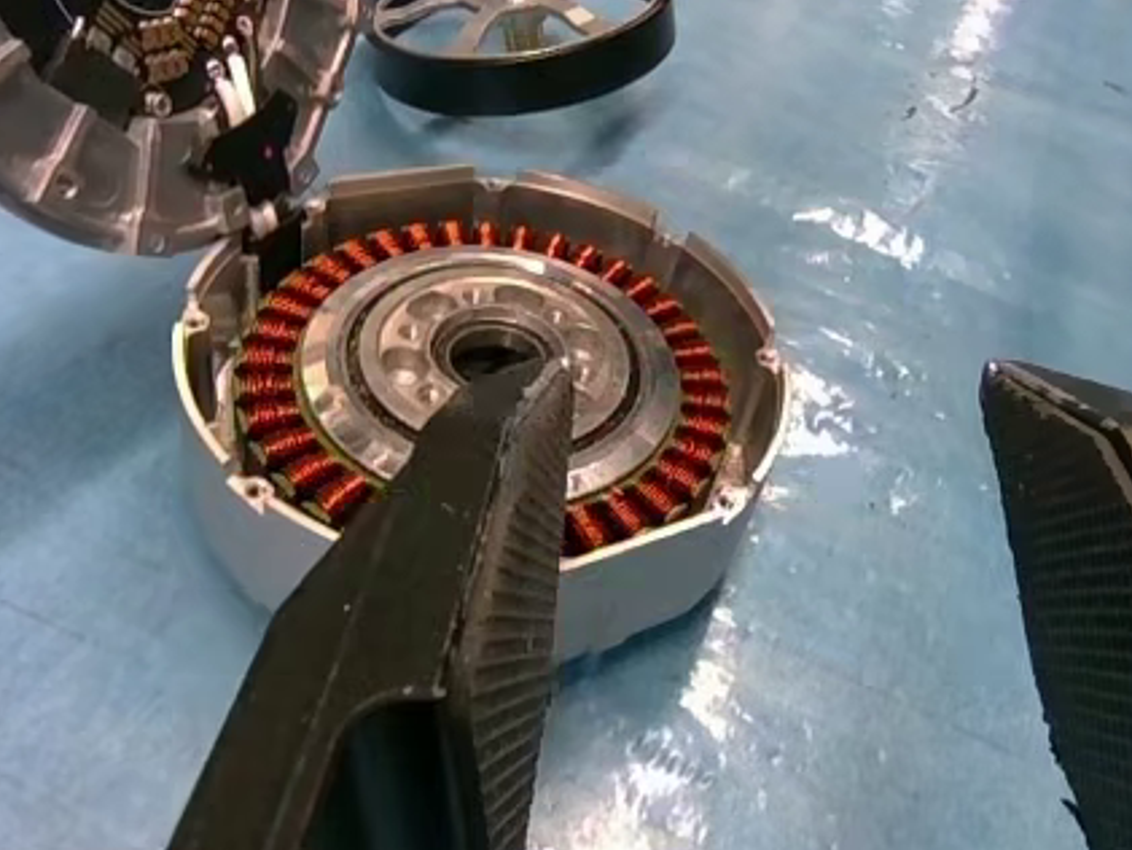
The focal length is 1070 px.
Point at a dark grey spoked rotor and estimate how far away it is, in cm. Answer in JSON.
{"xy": [501, 30], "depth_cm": 27.3}
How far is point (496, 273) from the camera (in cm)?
18.4
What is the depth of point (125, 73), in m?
0.149
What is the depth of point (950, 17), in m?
0.423
